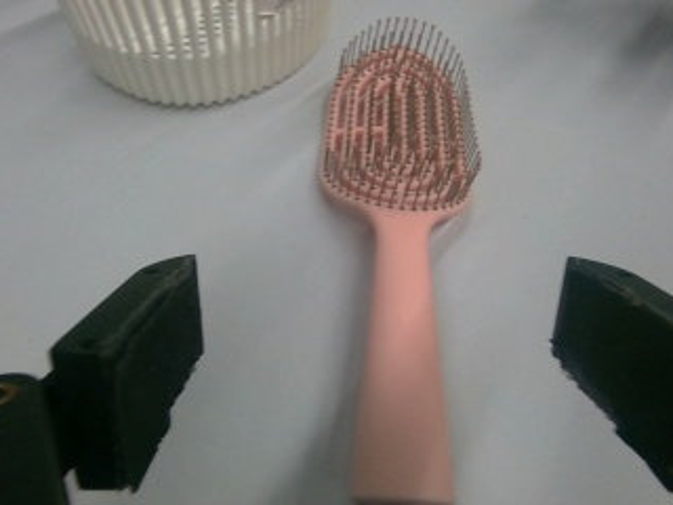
how far away is the brush handle seen at 404,348 from the camera in this shot 14.9 centimetres
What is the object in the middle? It is a hairbrush.
how far away is the spot at pixel 369,243 from the brush handle seen at 404,348 6.6 centimetres
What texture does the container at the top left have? Its side is covered in vertical ridges.
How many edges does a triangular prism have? Nine edges
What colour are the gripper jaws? Black
